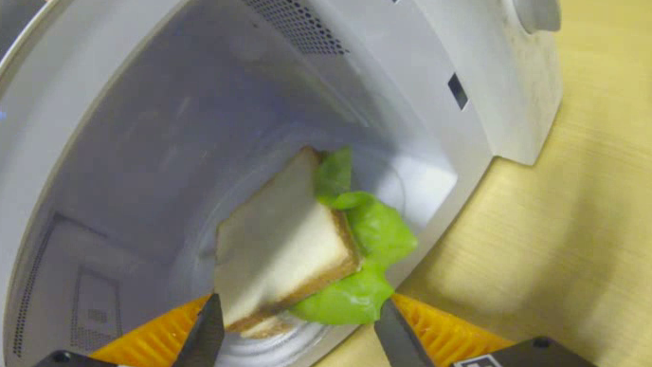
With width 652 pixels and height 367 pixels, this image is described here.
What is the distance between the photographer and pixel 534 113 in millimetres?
150

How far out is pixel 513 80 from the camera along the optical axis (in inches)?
4.98

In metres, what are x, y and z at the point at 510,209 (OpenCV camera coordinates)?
(0.133, 0.022, 0.189)

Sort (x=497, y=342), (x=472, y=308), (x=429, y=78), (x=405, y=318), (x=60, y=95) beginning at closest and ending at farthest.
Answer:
(x=60, y=95) < (x=497, y=342) < (x=405, y=318) < (x=429, y=78) < (x=472, y=308)

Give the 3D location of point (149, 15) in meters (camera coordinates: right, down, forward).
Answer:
(-0.049, -0.054, 0.063)

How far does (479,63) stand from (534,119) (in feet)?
0.208

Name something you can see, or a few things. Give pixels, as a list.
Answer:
- open white microwave oven (214, 70)
- sandwich (290, 250)

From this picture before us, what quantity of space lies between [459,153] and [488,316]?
120 mm

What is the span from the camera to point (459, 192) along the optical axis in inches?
7.54

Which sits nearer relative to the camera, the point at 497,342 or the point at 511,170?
the point at 497,342

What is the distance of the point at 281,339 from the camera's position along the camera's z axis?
0.581 ft

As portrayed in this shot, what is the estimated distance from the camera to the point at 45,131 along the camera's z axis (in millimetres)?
60

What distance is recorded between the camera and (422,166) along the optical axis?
20.2 centimetres

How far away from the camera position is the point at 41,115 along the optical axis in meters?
0.057

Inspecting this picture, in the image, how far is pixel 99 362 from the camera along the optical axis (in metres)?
0.056

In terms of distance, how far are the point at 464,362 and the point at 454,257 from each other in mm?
133

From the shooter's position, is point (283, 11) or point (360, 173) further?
point (360, 173)

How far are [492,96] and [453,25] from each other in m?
0.055
